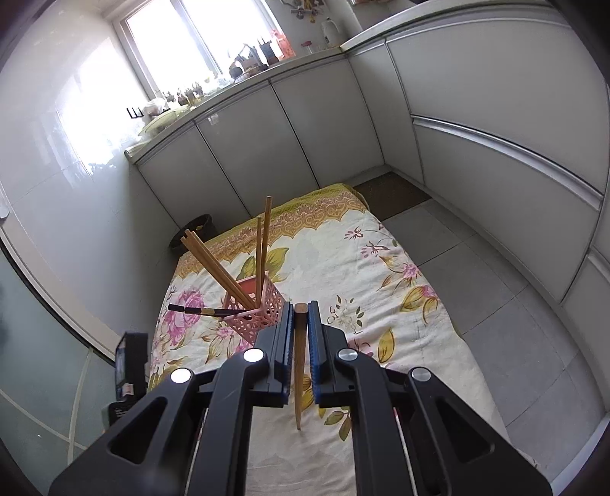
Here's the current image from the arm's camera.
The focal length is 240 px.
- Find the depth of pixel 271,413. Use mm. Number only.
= 273
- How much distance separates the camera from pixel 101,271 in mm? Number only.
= 582
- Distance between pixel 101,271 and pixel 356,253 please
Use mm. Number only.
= 799
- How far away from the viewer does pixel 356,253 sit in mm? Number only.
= 448
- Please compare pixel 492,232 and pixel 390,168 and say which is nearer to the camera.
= pixel 492,232
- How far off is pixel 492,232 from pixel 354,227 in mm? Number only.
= 481
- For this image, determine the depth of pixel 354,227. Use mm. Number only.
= 506
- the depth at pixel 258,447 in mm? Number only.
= 235
